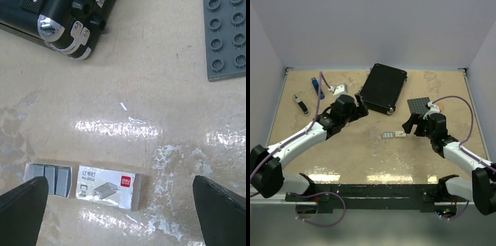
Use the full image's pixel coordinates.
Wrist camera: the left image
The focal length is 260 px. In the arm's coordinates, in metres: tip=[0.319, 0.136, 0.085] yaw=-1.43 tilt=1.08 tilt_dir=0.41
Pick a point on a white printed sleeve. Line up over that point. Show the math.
White printed sleeve: at (107, 185)
Where the gripper would land: (159, 183)
Gap right in the picture ≈ -0.041 m
Gap up in the picture ≈ -0.001 m
Picture right, in the arm's axes = (cos(yaw), sin(yaw)) = (cos(-1.43), sin(-1.43)) = (0.140, -0.990)
Picture up, in the arm's axes = (-sin(yaw), cos(yaw)) = (0.990, 0.140)
Move = gap right × picture right + gap up × picture up = -0.041 × (0.140, -0.990) + (-0.001) × (0.990, 0.140) = (-0.007, 0.040) m
New position = tip + move = (0.319, 0.136) + (-0.007, 0.040) = (0.312, 0.176) m
Length of the move = √((-0.007)² + 0.040²) = 0.041 m
Lined up before the move (within 0.02 m)? 0.041 ≥ 0.02, so no
